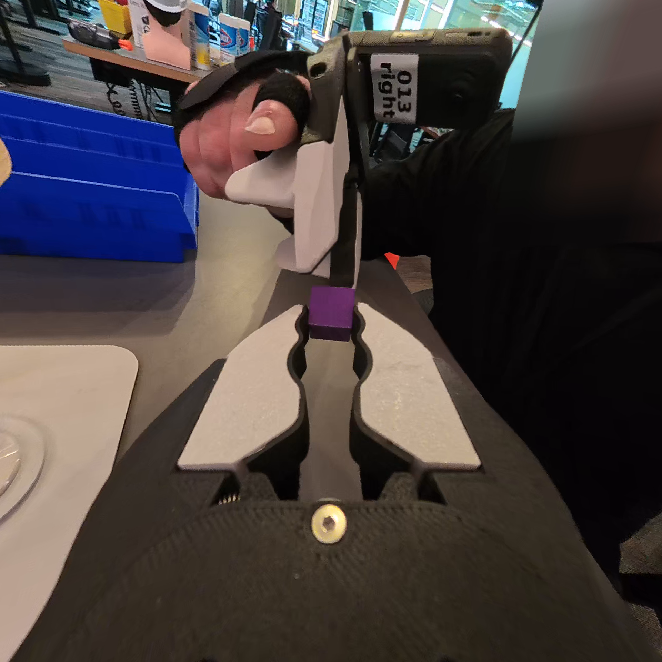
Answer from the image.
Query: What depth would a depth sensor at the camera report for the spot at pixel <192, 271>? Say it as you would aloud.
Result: thirty-eight centimetres
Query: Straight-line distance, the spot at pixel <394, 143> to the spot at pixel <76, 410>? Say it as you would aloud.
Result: two hundred ninety-six centimetres
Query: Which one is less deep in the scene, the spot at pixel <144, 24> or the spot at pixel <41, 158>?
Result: the spot at pixel <41, 158>
